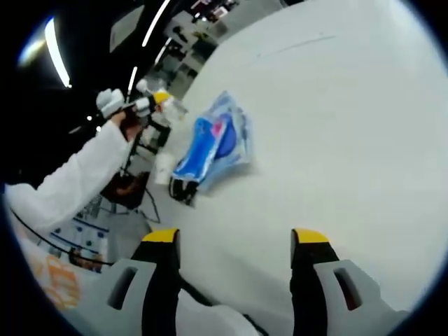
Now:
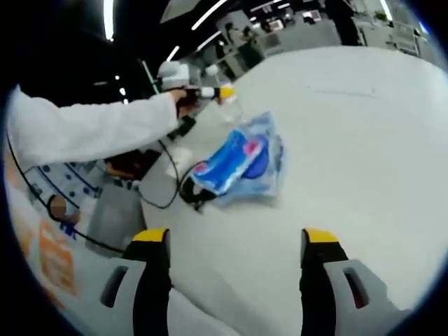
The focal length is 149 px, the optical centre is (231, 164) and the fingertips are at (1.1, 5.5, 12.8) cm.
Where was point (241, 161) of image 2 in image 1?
[211, 144]
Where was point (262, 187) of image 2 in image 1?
[234, 158]
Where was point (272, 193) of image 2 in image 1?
[244, 160]
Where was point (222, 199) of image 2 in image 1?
[204, 184]
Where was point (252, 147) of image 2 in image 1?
[218, 128]
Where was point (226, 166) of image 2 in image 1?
[200, 154]
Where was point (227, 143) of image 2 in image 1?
[195, 133]
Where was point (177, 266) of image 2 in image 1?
[185, 265]
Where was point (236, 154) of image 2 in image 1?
[205, 140]
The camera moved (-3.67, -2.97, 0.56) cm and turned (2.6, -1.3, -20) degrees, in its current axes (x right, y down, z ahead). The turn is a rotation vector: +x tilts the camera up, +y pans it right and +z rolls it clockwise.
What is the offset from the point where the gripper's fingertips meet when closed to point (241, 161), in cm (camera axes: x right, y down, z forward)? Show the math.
Same point in image 1: (211, 144)
Lens distortion: small
Corrected for the turn = (211, 144) rotated by (-2.6, 1.3, 20) degrees = (221, 146)
Disparity in x = 221 - 241 = -20 px
Pixels from centre = 221 - 231 = -10 px
Depth = (focal length * move right - pixels from centre * move ahead) / disparity = (149 * (-3.67) - (-10) * 0.56) / (-20) = (-546.83 - (-5.6)) / (-20) = -541.23 / (-20) = 27.1 cm
Right of the camera = (x - centre x) * depth / focal length = (241 - 231) * 27.1 / 149 = 1.8 cm
Down from the camera = (y - centre y) * depth / focal length = (161 - 164) * 27.1 / 149 = -0.5 cm
Offset = (right, down, depth) - fingertips = (1.8, -0.5, 27.1) - (1.1, 5.5, 12.8) = (0.7, -6.0, 14.3) cm
Would closing now pinch that exact spot? no
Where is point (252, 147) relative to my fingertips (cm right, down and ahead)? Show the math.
Same point in image 1: (218, 128)
Lens distortion: small
Corrected for the turn = (218, 128) rotated by (-2.6, 1.3, 20) degrees = (233, 133)
Disparity in x = 233 - 252 = -19 px
Pixels from centre = 233 - 231 = 2 px
Depth = (focal length * move right - pixels from centre * move ahead) / disparity = (149 * (-3.67) - 2 * 0.56) / (-19) = (-546.83 - 1.12) / (-19) = -547.95 / (-19) = 28.8 cm
Right of the camera = (x - centre x) * depth / focal length = (252 - 231) * 28.8 / 149 = 4.1 cm
Down from the camera = (y - centre y) * depth / focal length = (147 - 164) * 28.8 / 149 = -3.3 cm
Offset = (right, down, depth) - fingertips = (4.1, -3.3, 28.8) - (1.1, 5.5, 12.8) = (3.0, -8.8, 16.0) cm
Would closing now pinch that exact spot? no
